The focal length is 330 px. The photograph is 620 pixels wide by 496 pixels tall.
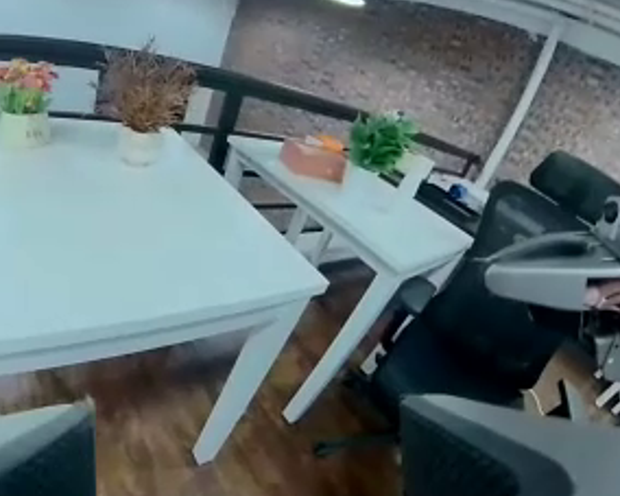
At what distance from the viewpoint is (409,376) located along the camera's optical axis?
931 mm

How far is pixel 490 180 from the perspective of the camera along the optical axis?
11.859 feet

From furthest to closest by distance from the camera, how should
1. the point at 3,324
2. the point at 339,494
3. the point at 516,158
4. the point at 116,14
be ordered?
1. the point at 116,14
2. the point at 516,158
3. the point at 339,494
4. the point at 3,324

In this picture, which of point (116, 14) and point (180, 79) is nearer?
point (180, 79)

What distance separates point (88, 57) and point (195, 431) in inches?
49.26

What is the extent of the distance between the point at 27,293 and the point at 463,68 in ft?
14.830

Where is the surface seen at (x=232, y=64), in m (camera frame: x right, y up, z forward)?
(-1.483, 3.825, 6.141)

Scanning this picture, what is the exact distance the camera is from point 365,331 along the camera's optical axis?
957 millimetres

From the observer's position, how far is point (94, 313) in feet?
1.060

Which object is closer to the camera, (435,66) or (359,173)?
(359,173)

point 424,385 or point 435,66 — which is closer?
point 424,385

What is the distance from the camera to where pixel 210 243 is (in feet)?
1.774

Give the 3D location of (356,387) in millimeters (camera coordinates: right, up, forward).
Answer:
(223, -620, 1426)

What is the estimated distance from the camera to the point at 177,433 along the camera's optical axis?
942mm

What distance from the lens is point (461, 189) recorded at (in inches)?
75.86

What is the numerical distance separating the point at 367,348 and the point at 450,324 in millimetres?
682

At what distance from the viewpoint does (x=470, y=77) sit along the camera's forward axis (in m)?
3.567

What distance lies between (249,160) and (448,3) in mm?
3982

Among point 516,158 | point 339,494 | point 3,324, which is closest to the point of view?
point 3,324

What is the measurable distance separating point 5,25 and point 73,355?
5881mm

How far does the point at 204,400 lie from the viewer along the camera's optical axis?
1087 mm

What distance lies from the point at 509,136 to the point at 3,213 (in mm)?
4151

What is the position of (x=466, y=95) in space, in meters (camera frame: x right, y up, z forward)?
(1.891, 1.773, 3.642)
